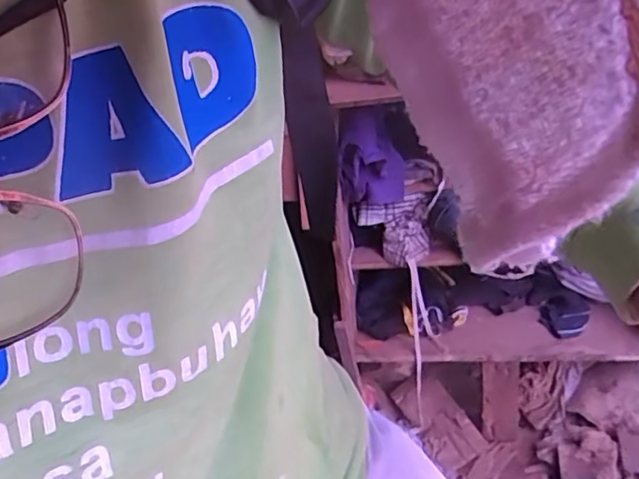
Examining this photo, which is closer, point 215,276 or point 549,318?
point 215,276

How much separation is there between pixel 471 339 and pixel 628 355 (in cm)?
28.5

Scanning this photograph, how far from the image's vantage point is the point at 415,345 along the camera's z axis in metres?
1.269

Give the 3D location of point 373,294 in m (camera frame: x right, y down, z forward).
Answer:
(0.118, 0.123, 1.345)

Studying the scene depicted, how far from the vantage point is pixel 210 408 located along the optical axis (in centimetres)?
26.1

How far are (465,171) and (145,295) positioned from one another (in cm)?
14.9

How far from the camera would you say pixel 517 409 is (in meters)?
1.329

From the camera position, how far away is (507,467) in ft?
4.347

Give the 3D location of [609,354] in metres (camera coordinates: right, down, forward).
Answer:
(0.556, 0.220, 1.205)

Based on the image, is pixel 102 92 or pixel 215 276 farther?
pixel 215 276

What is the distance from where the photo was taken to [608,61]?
0.226 ft

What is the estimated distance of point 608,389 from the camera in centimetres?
131.3

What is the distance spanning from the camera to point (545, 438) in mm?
1290

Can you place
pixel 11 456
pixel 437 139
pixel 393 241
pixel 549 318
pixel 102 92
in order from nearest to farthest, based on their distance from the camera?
1. pixel 437 139
2. pixel 102 92
3. pixel 11 456
4. pixel 393 241
5. pixel 549 318

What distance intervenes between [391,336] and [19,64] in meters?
1.181

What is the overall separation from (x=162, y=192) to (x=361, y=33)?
19.3cm

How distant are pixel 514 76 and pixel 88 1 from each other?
0.479 feet

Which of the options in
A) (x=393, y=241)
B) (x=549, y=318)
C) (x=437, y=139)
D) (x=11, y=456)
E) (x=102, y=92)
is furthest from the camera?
(x=549, y=318)

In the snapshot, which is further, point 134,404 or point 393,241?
point 393,241

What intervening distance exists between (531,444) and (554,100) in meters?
1.399

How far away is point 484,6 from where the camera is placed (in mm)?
84

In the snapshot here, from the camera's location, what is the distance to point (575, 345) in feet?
4.036

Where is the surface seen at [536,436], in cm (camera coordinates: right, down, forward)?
(46.1, 42.2, 133.6)
